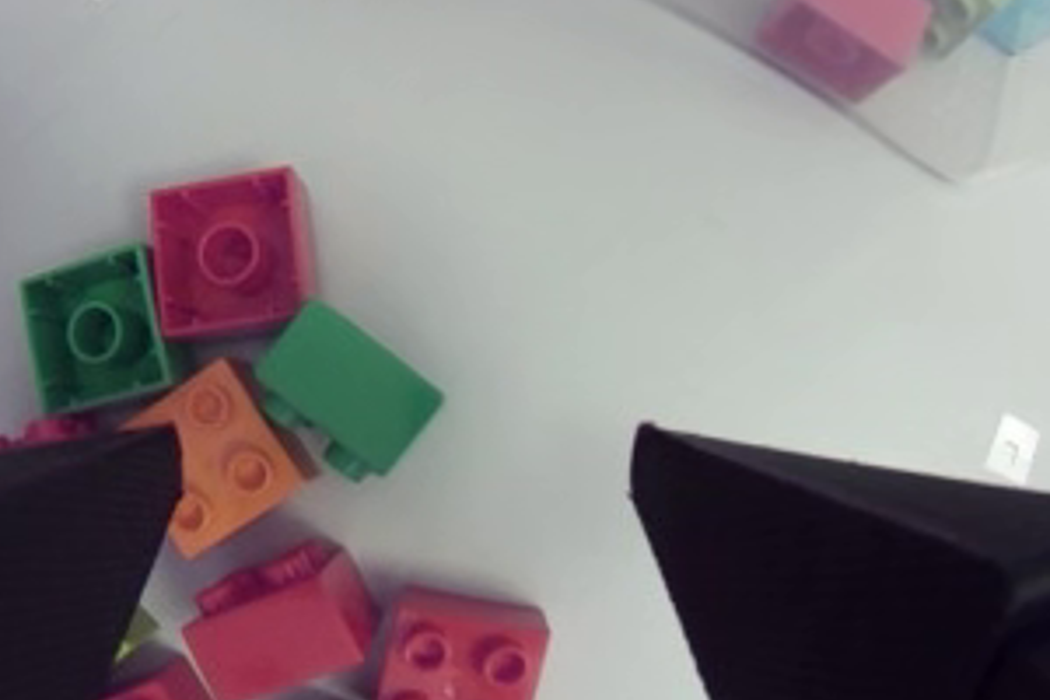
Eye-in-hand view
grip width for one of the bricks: 0.8 inches
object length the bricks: 1.3 inches
